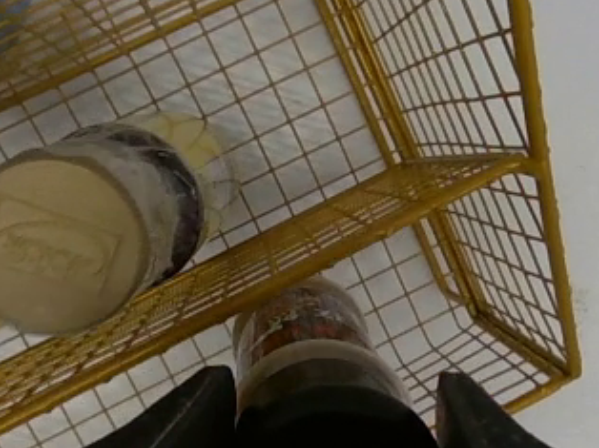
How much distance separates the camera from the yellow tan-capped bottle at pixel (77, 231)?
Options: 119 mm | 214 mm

119 mm

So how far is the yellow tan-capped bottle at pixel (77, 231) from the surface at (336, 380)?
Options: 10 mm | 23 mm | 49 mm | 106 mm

49 mm

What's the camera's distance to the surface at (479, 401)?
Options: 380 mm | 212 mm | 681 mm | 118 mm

118 mm

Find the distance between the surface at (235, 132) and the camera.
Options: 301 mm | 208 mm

301 mm

